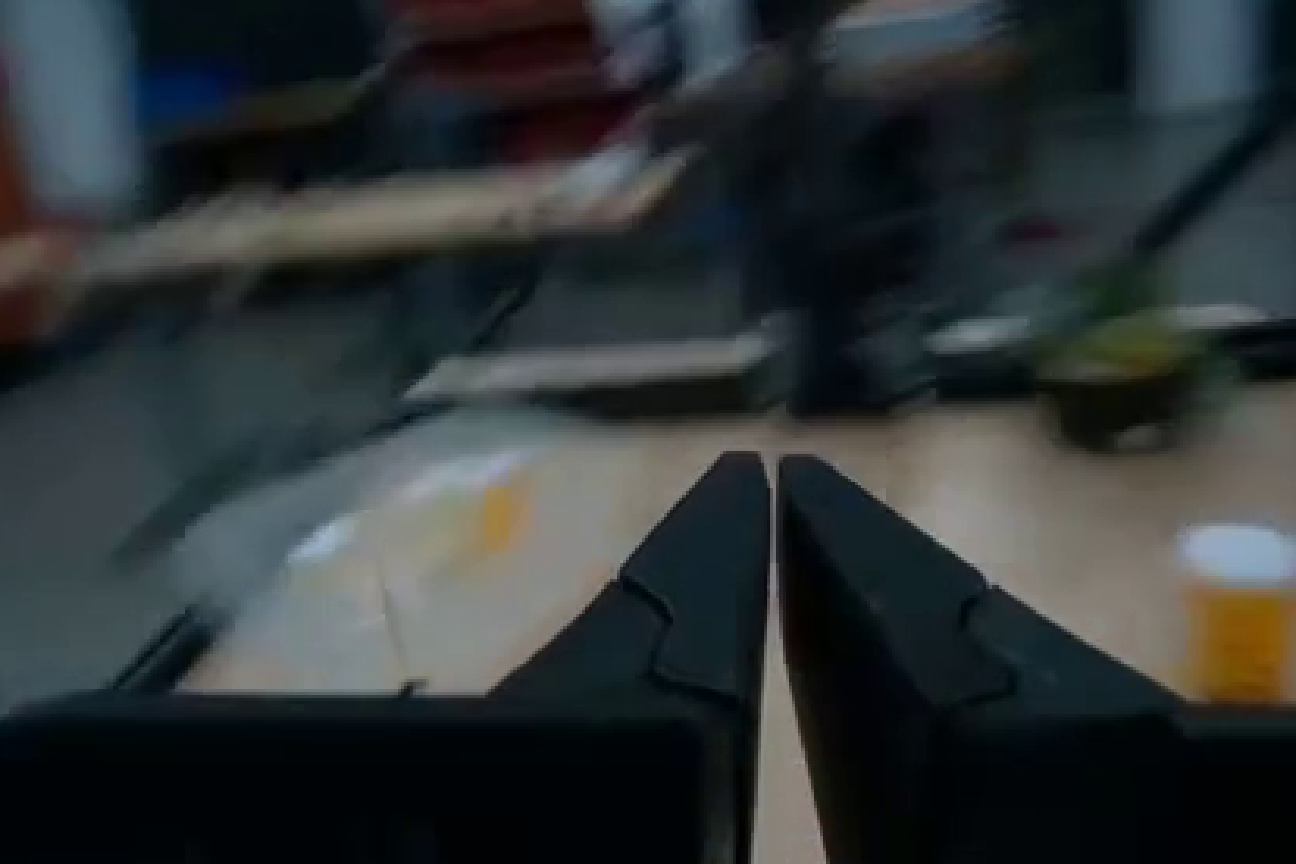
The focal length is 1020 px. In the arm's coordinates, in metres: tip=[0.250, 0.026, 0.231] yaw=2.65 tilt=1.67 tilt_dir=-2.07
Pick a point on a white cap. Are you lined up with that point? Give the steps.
White cap: pixel (1238, 555)
Spot straight below the gripper: below the image
Error right in the image ≈ 0.194 m
Error up in the image ≈ 0.275 m
Image right, in the arm's axes = (cos(yaw), sin(yaw)) = (cos(2.65), sin(2.65)) = (-0.882, 0.472)
Image up, in the arm's axes = (-sin(yaw), cos(yaw)) = (-0.472, -0.882)
Move = error right · image right + error up · image up = 0.194 · (-0.882, 0.472) + 0.275 · (-0.472, -0.882) = (-0.301, -0.151) m
Target = tip + move = (0.250, 0.026) + (-0.301, -0.151) = (-0.051, -0.125) m
Length of the move = √((-0.301)² + (-0.151)²) = 0.337 m
Lined up (within 0.02 m)? 0.337 ≥ 0.02, so no
